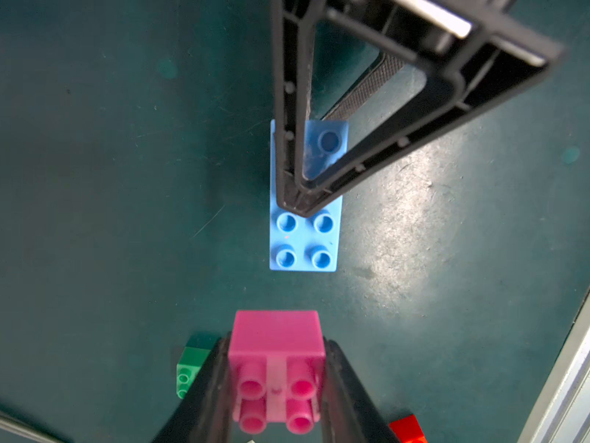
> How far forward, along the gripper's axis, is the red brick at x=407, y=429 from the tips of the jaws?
~2.4 in.
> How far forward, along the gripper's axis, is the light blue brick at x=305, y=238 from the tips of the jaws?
~1.8 in.
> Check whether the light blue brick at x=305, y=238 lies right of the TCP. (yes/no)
Yes.
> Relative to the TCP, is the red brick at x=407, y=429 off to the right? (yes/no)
Yes.
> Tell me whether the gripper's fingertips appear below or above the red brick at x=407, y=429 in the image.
Above.
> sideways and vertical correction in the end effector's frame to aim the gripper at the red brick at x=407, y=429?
Right: 4.8 in, then down: 7.4 in.
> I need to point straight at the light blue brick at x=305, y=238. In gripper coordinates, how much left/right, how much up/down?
Right: 0.5 in, then up: 0.8 in.
